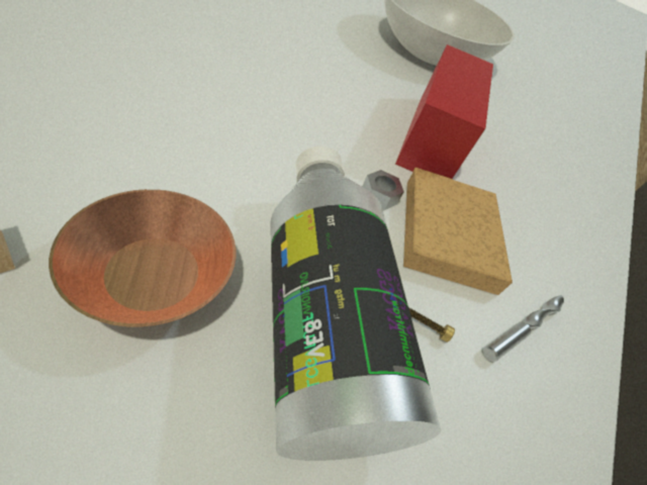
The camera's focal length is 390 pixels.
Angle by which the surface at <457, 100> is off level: 0°
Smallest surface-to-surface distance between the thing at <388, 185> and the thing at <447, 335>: 8.0 cm
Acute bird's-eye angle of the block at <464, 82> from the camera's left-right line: 70°
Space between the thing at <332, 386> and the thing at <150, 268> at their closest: 1.8 cm
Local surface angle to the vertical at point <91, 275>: 43°
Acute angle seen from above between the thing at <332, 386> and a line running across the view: 84°
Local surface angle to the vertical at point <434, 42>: 28°
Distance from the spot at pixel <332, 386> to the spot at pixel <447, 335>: 11.0 cm
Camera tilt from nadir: 42°
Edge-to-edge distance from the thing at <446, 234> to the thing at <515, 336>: 2.0 cm
